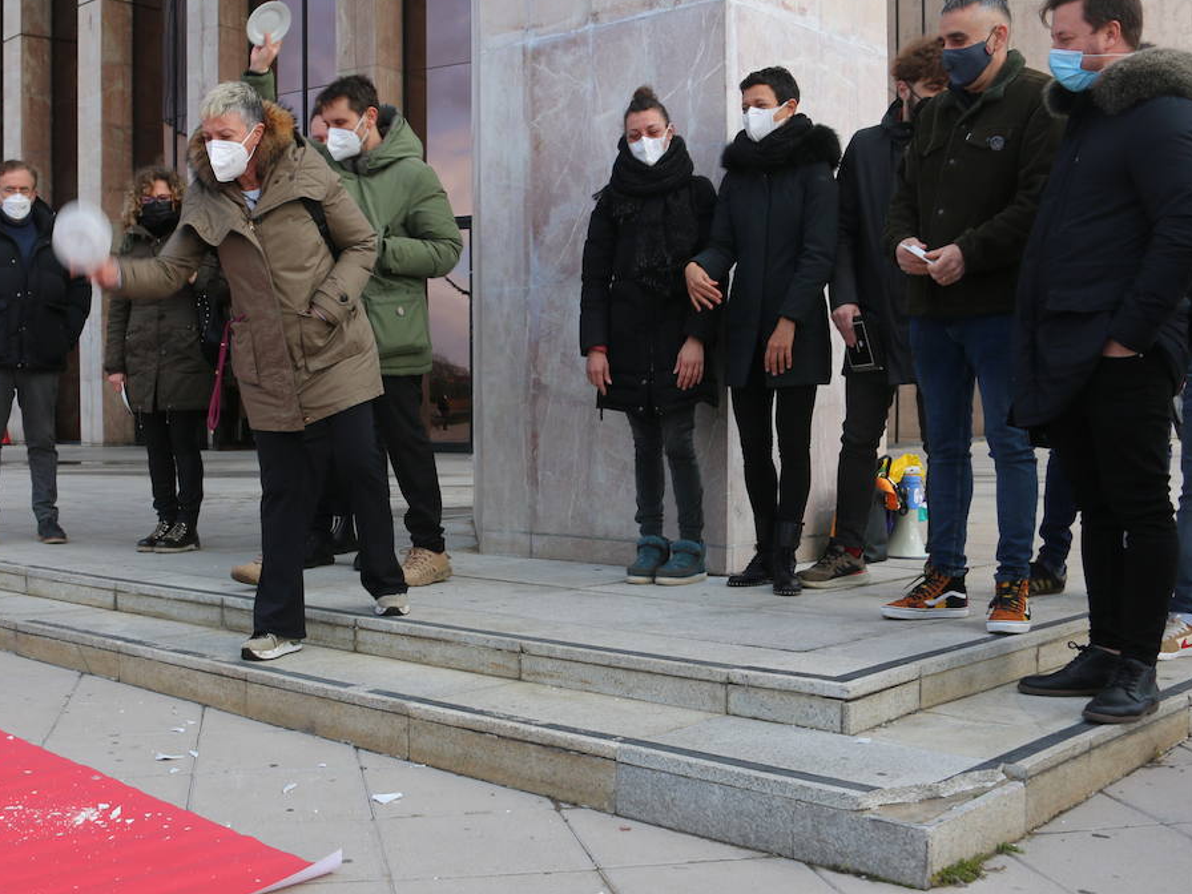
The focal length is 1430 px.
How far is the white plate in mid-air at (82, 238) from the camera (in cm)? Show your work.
Edge pixels: (82, 199), (82, 276)
Actual size ~ 22.7 cm
Apparent size = 276 - 199 = 77 px
Depth = focal length * actual size / apparent size = 1430 * 22.7 / 77 = 421.6 cm
